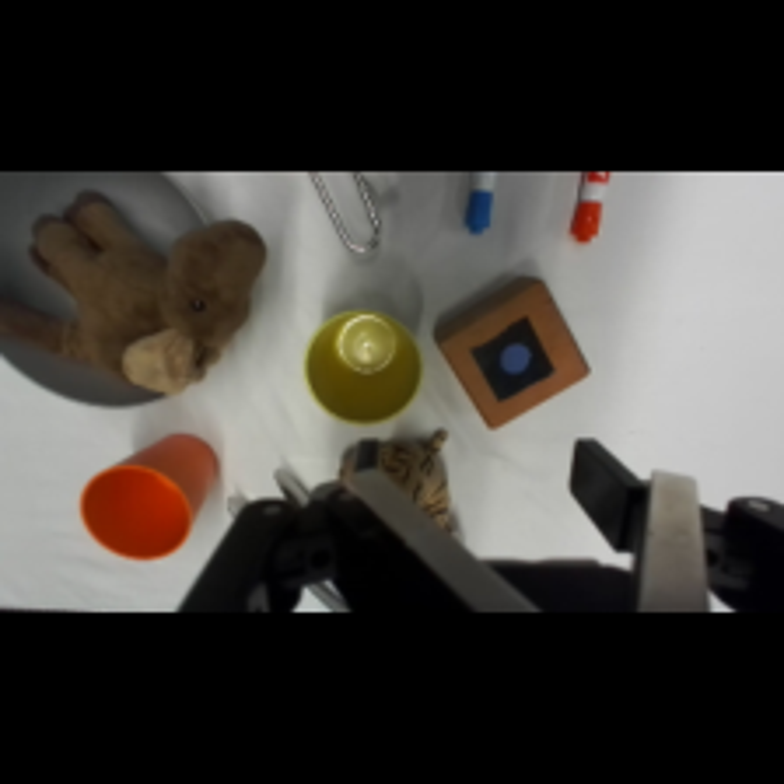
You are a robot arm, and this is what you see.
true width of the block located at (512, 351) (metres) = 0.086
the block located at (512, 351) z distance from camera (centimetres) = 32.6
